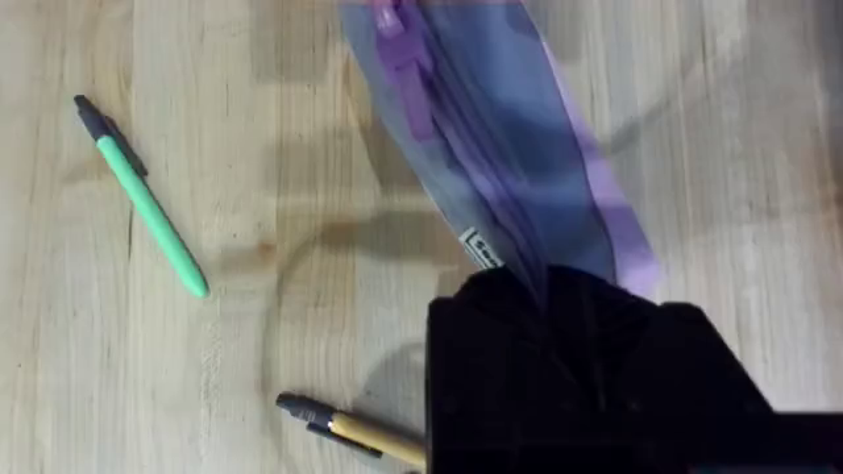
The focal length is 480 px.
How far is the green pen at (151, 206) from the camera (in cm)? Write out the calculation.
True size ≈ 14.6 cm
Edge pixels: (81, 95), (207, 294)
Apparent size = √((207 - 81)² + (294 - 95)²) = 236 px
Depth = focal length × true size / apparent size = 480 × 14.6 / 236 = 29.7 cm
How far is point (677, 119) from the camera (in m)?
0.262
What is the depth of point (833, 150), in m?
0.253
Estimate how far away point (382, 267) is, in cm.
27.1
